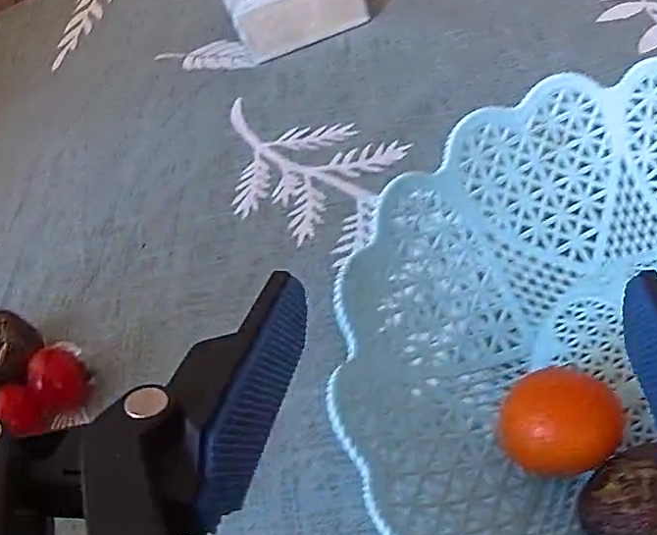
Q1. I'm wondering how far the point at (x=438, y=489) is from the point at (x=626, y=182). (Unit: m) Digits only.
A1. 0.144

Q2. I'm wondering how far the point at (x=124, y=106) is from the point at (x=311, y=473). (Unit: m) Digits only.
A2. 0.311

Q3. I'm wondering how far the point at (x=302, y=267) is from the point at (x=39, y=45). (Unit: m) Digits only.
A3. 0.452

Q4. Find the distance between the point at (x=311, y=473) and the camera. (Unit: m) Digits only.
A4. 0.210

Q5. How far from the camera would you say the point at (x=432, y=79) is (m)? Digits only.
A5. 0.341

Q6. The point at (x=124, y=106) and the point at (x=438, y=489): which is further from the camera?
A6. point at (x=124, y=106)

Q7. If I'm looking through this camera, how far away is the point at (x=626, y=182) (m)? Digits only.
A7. 0.221

